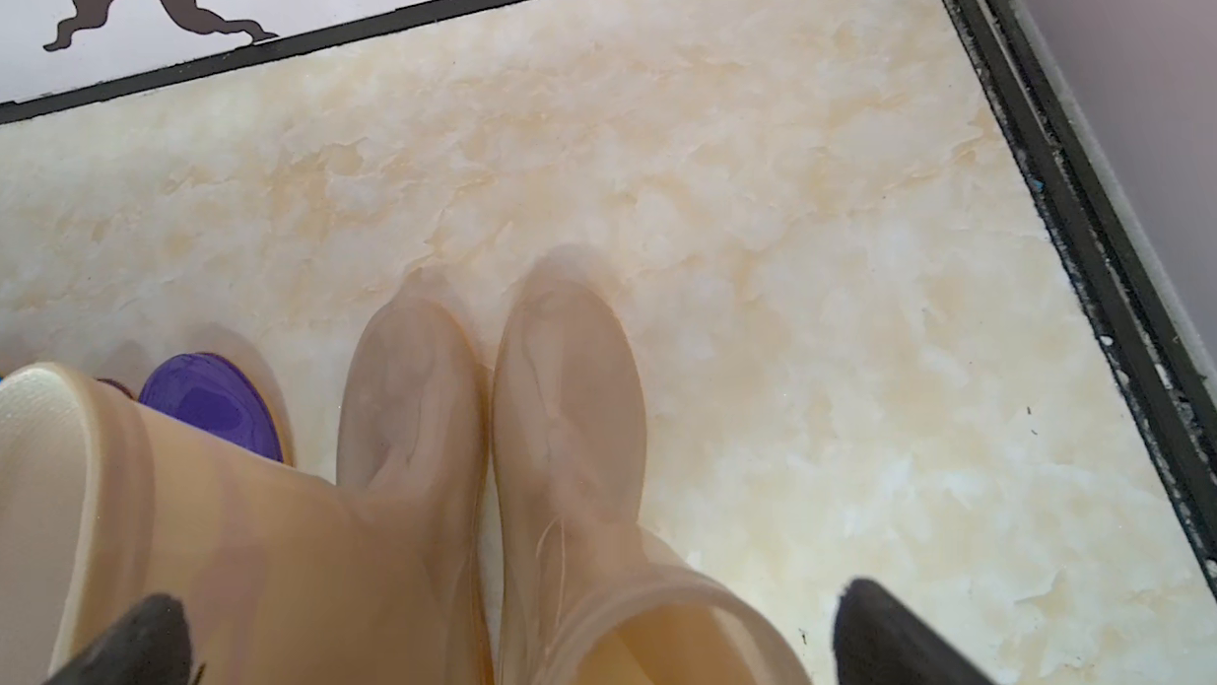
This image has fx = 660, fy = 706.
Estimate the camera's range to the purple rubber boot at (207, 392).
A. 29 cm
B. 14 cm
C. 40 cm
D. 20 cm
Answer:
C.
